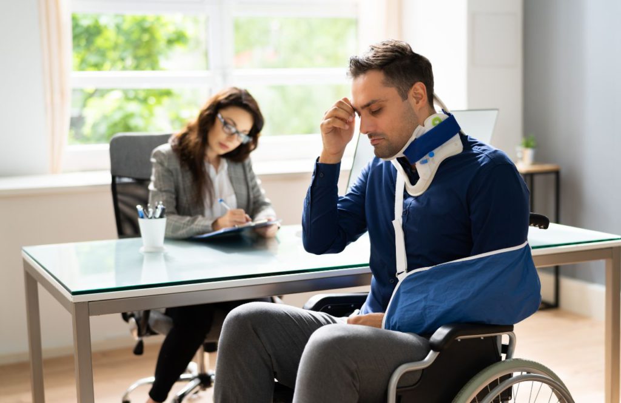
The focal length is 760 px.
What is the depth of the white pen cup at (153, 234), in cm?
218.9
